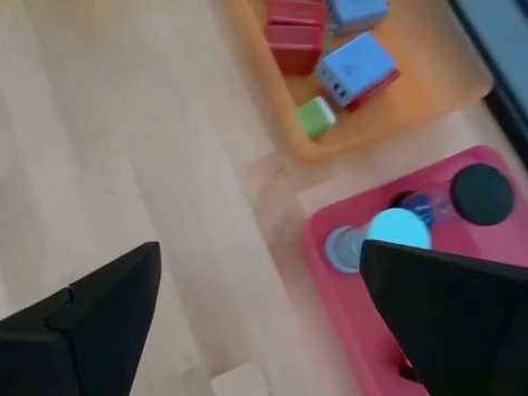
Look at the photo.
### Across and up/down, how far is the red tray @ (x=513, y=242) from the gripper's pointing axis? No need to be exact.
24 centimetres right; 9 centimetres down

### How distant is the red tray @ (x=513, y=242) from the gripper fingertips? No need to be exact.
32 centimetres

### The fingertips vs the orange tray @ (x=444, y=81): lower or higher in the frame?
lower

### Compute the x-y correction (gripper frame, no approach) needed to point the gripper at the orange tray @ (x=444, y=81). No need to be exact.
21 centimetres right; 4 centimetres up

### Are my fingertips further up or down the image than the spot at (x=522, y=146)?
down

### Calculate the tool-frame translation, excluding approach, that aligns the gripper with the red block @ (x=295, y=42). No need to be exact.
5 centimetres right; 7 centimetres up

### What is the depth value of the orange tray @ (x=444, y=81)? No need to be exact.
37 centimetres

